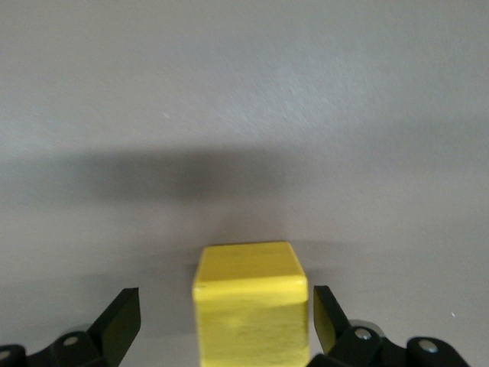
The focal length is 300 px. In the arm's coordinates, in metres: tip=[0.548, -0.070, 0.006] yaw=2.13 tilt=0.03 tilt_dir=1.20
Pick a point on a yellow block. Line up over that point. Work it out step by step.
Yellow block: pixel (250, 286)
Going straight down, the gripper lands at: (226, 292)
Offset right in the picture ≈ 0.012 m
Offset up in the picture ≈ 0.021 m
Picture right, in the arm's axes = (cos(yaw), sin(yaw)) = (cos(2.13), sin(2.13)) = (-0.531, 0.848)
Picture up, in the arm's axes = (-sin(yaw), cos(yaw)) = (-0.848, -0.531)
Move = offset right × picture right + offset up × picture up = 0.012 × (-0.531, 0.848) + 0.021 × (-0.848, -0.531) = (-0.024, -0.001) m
Target = tip + move = (0.548, -0.070) + (-0.024, -0.001) = (0.524, -0.071) m
Length of the move = √((-0.024)² + (-0.001)²) = 0.024 m
Lined up before the move (within 0.02 m)? 0.024 ≥ 0.02, so no
